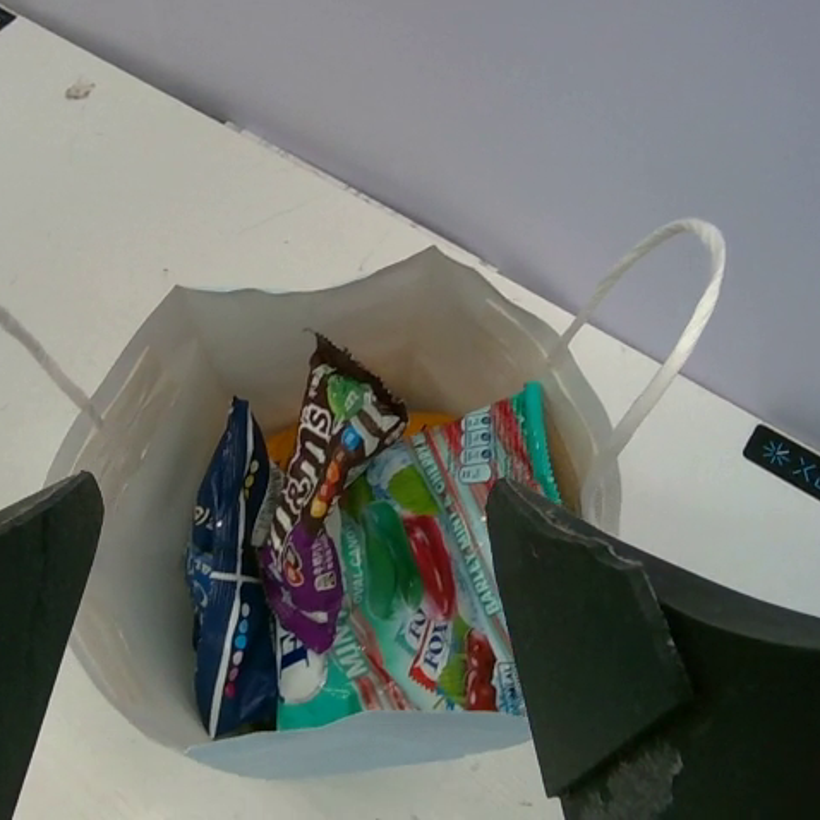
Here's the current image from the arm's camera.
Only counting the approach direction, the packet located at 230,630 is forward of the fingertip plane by 29mm.
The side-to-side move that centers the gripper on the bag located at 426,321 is 54mm right.
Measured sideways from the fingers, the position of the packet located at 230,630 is 33mm left.
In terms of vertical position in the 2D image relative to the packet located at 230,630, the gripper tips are further up.
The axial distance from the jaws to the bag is 151mm.
